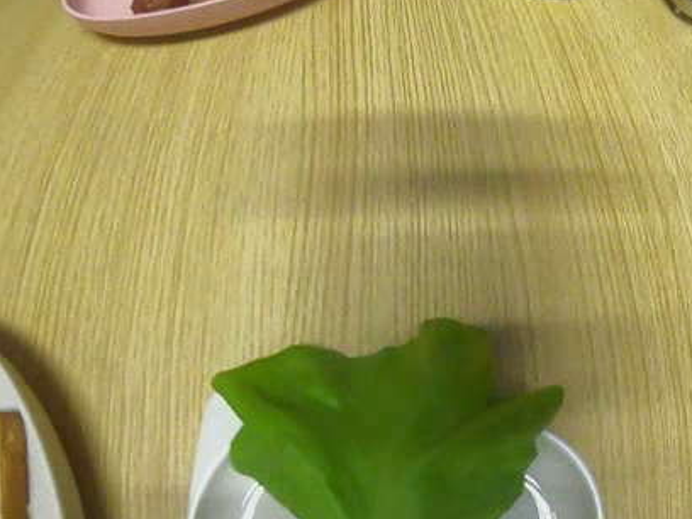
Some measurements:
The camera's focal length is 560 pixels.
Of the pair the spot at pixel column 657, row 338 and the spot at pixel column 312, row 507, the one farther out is the spot at pixel column 657, row 338.
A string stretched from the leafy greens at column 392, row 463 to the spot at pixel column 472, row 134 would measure 17.3 centimeters.
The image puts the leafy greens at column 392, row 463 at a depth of 14.7 centimeters.
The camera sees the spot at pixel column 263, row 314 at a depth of 21.4 centimeters.
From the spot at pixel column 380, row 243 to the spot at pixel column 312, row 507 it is 12.3 centimeters.
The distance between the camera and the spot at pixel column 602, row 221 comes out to 22.1 centimeters.
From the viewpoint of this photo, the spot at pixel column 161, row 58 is 30.2 centimeters away.
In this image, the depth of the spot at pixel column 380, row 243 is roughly 22.4 centimeters.
